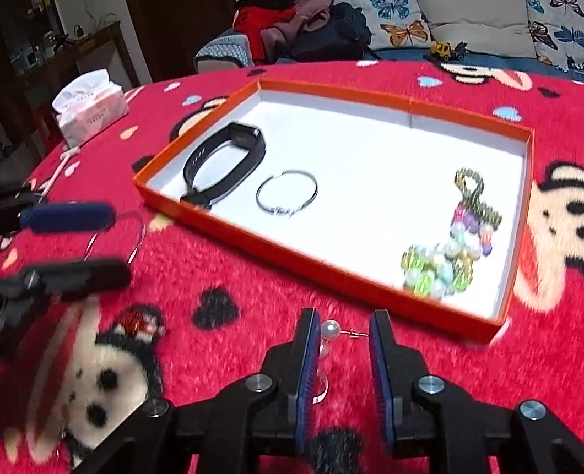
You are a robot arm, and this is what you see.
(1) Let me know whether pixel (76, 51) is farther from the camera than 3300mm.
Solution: No.
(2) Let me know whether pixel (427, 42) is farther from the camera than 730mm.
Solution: Yes.
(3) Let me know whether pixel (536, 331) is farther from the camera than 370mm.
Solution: No.
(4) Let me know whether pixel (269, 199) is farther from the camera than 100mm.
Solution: Yes.
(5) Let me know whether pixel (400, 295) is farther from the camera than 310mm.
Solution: No.
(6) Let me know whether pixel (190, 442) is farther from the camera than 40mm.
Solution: Yes.
